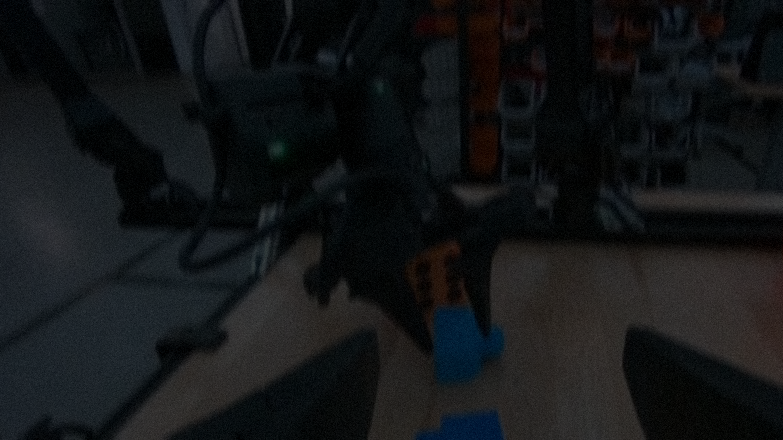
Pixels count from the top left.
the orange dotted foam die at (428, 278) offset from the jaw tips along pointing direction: 25.1 centimetres
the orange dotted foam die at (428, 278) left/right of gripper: Left
